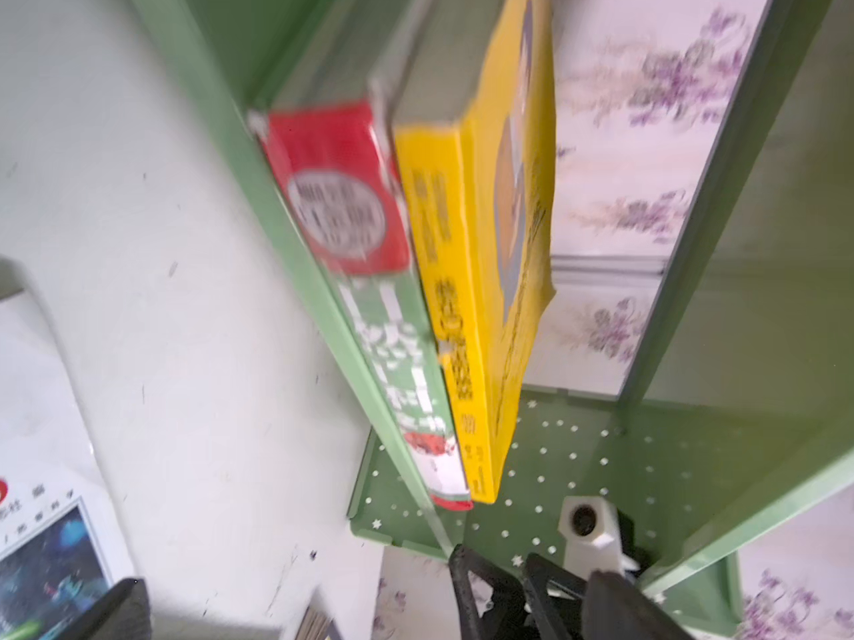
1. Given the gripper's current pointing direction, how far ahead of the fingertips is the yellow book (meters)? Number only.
0.035
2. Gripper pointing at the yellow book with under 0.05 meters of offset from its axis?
nope
